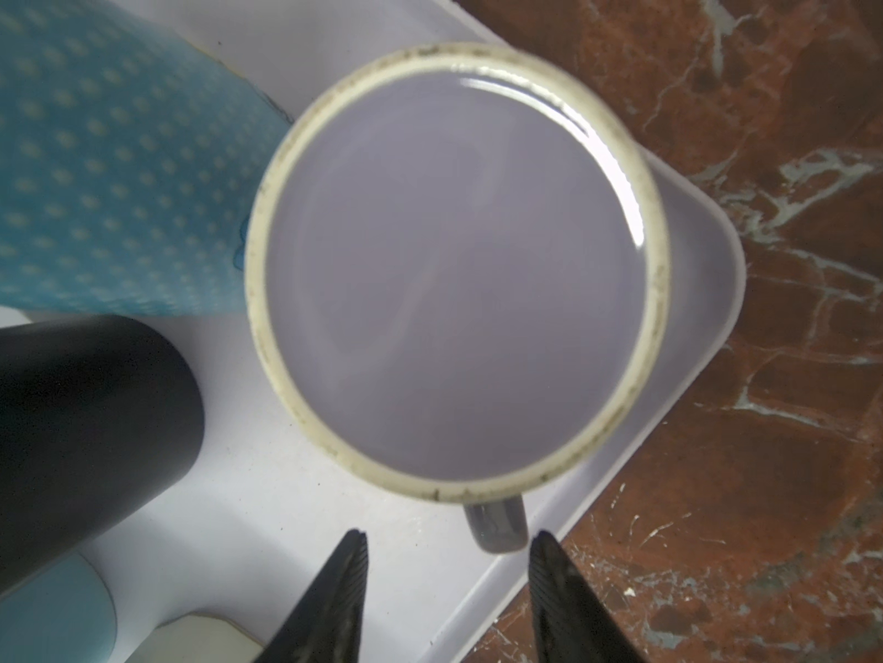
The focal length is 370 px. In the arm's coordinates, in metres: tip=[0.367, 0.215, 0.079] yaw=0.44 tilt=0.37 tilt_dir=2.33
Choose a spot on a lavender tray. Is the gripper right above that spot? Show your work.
Lavender tray: pixel (271, 517)
Spot straight below the gripper: (457, 439)
Gap right in the image ≈ -0.088 m
Gap up in the image ≈ -0.039 m
Image right, in the arm's axes = (cos(yaw), sin(yaw)) = (cos(0.44), sin(0.44)) = (0.905, 0.426)
Image up, in the arm's axes = (-sin(yaw), cos(yaw)) = (-0.426, 0.905)
Move = gap right × image right + gap up × image up = -0.088 × (0.905, 0.426) + (-0.039) × (-0.426, 0.905) = (-0.063, -0.073) m
Target = tip + move = (0.367, 0.215) + (-0.063, -0.073) = (0.304, 0.142) m
Distance to move = √((-0.063)² + (-0.073)²) = 0.096 m
Lined up (within 0.02 m)? 0.096 ≥ 0.02, so no
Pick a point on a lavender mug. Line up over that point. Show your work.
Lavender mug: pixel (455, 275)
Spot straight below the gripper: (457, 439)
Gap right in the image ≈ 0.005 m
Gap up in the image ≈ 0.063 m
Image right, in the arm's axes = (cos(yaw), sin(yaw)) = (cos(0.44), sin(0.44)) = (0.905, 0.426)
Image up, in the arm's axes = (-sin(yaw), cos(yaw)) = (-0.426, 0.905)
Move = gap right × image right + gap up × image up = 0.005 × (0.905, 0.426) + 0.063 × (-0.426, 0.905) = (-0.022, 0.059) m
Target = tip + move = (0.367, 0.215) + (-0.022, 0.059) = (0.345, 0.274) m
Distance to move = √((-0.022)² + 0.059²) = 0.063 m
Lined up before the move (within 0.02 m)? 0.063 ≥ 0.02, so no
